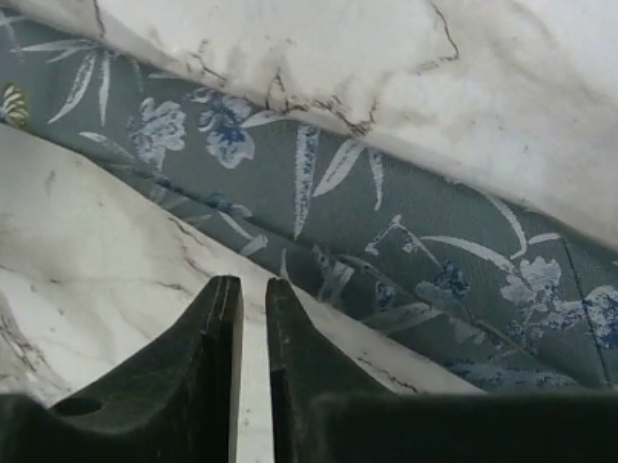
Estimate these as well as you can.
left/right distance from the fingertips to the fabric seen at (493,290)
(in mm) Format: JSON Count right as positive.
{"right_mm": 57}
